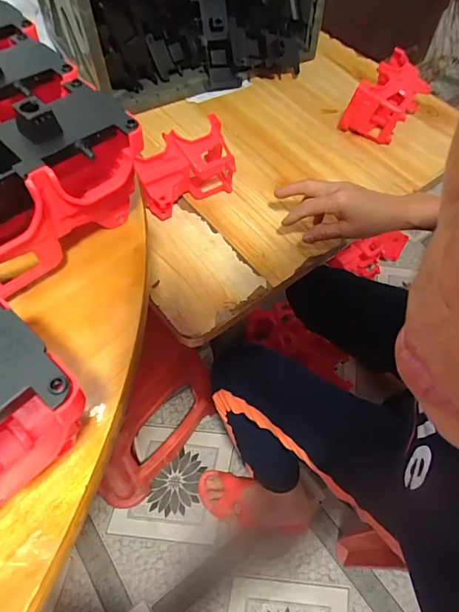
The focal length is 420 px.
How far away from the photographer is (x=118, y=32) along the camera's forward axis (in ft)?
2.153

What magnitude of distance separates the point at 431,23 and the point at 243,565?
2.311 m

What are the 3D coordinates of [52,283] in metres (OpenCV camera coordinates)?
(-0.130, -0.017, 0.307)

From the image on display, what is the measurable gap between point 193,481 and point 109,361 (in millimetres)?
722

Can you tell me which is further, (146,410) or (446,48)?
(446,48)

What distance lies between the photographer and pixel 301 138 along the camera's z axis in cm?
70.4

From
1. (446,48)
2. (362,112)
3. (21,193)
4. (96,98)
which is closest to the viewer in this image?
(21,193)

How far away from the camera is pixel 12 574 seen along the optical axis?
0.685 feet

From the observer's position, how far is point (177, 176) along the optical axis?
0.563 metres

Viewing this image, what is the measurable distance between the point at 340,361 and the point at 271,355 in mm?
428

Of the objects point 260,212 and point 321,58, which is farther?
point 321,58

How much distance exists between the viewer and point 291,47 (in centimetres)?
78.0

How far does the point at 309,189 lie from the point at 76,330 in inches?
13.68

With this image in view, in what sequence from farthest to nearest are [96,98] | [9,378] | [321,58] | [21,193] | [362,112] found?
[321,58] > [362,112] > [96,98] > [21,193] > [9,378]

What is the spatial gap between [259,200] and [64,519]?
499mm

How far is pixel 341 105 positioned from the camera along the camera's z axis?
753 mm

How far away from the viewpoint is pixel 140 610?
783 mm

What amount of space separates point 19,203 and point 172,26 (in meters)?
0.639

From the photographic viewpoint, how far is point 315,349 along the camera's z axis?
1.006m

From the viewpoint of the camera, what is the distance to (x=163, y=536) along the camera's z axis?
33.48 inches

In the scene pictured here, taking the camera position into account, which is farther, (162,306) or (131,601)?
(131,601)

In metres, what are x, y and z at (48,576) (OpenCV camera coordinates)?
(-0.092, 0.137, 0.211)

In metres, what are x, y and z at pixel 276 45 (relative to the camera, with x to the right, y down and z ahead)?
(0.084, -0.463, 0.743)
